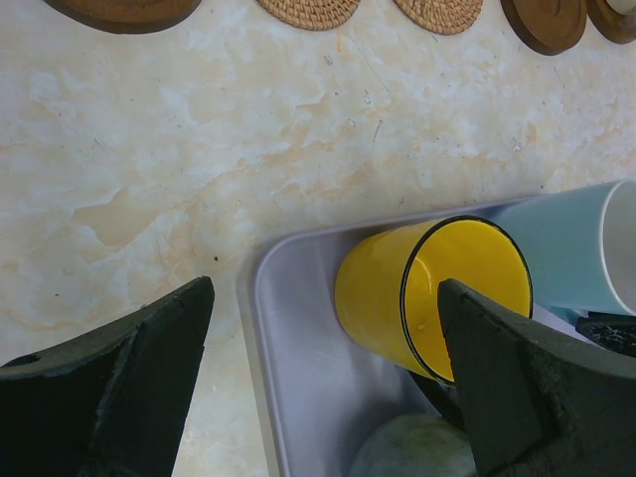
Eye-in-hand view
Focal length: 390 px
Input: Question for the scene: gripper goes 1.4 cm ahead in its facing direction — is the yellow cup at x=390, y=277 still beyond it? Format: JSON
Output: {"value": true}
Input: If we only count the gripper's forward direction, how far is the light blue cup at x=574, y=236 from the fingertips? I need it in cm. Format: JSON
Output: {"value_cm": 6.9}
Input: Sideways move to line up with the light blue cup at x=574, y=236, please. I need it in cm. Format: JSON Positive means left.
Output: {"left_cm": -14.9}
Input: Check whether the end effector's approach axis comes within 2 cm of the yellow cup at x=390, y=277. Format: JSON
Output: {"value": false}
